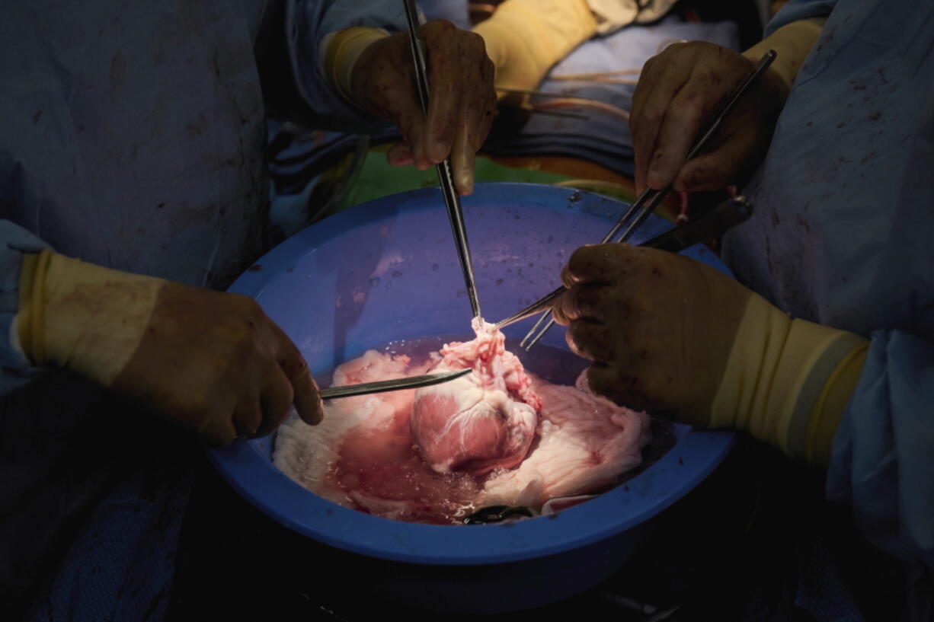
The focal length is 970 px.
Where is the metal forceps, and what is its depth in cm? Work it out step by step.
Position in the image: (660, 195)
Endpoints: (525, 346), (774, 52)
Size in pixels = √((774 - 525)² + (346 - 52)²) = 385 px
Physical size ≈ 25.0 cm
Depth = focal length × physical size / size in pixels = 970 × 25.0 / 385 = 63.0 cm
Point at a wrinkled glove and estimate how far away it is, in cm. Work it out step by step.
Position in the image: (705, 347)
Endpoints: (562, 277), (842, 406)
Size in pixels = √((842 - 562)² + (406 - 277)²) = 308 px
Physical size ≈ 17.3 cm
Depth = focal length × physical size / size in pixels = 970 × 17.3 / 308 = 54.5 cm
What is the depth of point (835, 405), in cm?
51.1
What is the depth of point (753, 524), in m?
0.608
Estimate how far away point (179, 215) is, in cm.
64.3
